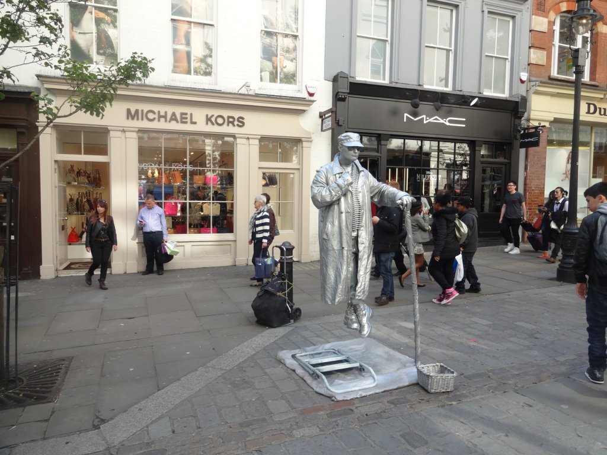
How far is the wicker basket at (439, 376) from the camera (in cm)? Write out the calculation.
Edge pixels: (417, 375), (456, 375)
Real size: about 36.2 cm
Size in pixels = 456 - 417 = 39 px
Focal length: about 460 px
Distance from the camera = focal length * real size / size in pixels = 460 * 36.2 / 39 = 427.0 cm
